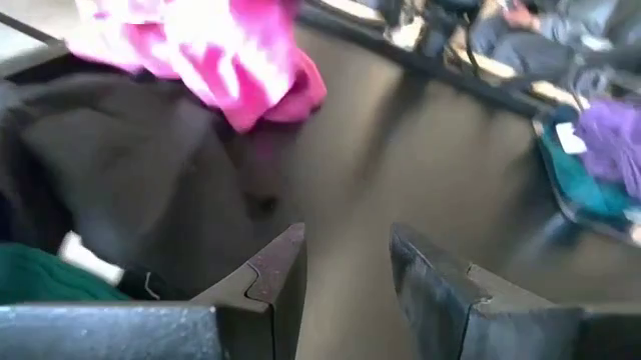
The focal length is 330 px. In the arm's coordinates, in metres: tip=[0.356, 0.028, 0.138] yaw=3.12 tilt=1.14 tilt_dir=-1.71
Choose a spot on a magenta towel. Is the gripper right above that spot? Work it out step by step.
Magenta towel: at (215, 55)
Where the gripper would land: below the image
Error right in the image ≈ -0.100 m
Error up in the image ≈ 0.246 m
Image right, in the arm's axes = (cos(yaw), sin(yaw)) = (cos(3.12), sin(3.12)) = (-1.000, 0.022)
Image up, in the arm's axes = (-sin(yaw), cos(yaw)) = (-0.022, -1.000)
Move = error right · image right + error up · image up = -0.100 · (-1.000, 0.022) + 0.246 · (-0.022, -1.000) = (0.095, -0.248) m
New position = tip + move = (0.356, 0.028) + (0.095, -0.248) = (0.451, -0.220) m
Distance to move = √(0.095² + (-0.248)²) = 0.266 m
Lined up (within 0.02 m)? 0.266 ≥ 0.02, so no
